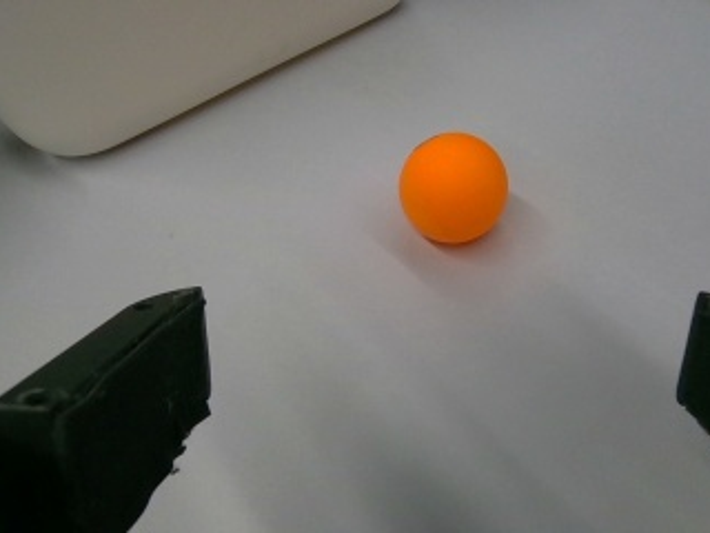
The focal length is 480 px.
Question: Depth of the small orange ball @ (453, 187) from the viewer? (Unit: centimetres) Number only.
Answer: 16.2

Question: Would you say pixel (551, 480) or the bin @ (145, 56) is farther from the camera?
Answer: bin @ (145, 56)

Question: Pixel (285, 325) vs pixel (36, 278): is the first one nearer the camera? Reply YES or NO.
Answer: YES

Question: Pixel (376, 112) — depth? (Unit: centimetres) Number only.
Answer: 24.8

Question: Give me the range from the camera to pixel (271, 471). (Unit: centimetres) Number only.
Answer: 14.4

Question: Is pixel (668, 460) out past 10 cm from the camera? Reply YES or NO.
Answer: YES

